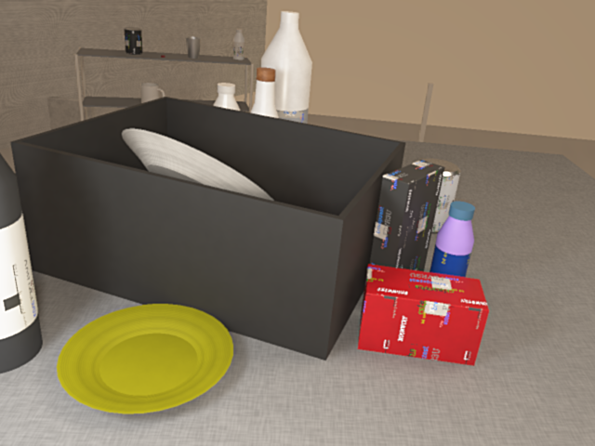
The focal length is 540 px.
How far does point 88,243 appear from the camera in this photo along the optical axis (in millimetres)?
650

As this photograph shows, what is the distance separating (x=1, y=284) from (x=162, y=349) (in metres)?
0.165

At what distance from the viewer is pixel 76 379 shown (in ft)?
1.701

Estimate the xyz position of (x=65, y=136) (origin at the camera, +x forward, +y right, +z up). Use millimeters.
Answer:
(699, -292, 110)

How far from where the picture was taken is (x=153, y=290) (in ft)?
2.100

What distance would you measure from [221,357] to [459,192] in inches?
27.07

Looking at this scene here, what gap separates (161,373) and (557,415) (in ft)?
1.318

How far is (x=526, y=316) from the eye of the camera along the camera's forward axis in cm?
68.8

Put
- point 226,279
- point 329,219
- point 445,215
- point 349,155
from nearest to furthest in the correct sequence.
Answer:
point 329,219, point 226,279, point 349,155, point 445,215

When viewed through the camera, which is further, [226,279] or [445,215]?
[445,215]

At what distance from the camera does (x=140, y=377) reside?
1.768 ft

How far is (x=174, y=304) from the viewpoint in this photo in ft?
2.088

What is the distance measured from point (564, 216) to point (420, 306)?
591mm

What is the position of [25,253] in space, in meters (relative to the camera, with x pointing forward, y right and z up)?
(0.525, -0.256, -0.029)

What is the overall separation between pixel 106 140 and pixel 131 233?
215 mm

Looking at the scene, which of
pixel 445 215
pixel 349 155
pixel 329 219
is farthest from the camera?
pixel 445 215

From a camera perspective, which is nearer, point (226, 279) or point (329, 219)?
point (329, 219)

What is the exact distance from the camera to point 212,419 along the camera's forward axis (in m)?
0.501

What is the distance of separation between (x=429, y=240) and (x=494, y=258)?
18.4 centimetres

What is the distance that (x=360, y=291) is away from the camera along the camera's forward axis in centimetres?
68.8

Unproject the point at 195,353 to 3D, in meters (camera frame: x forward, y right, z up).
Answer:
(0.576, -0.107, -0.138)

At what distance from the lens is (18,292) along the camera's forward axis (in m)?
0.521
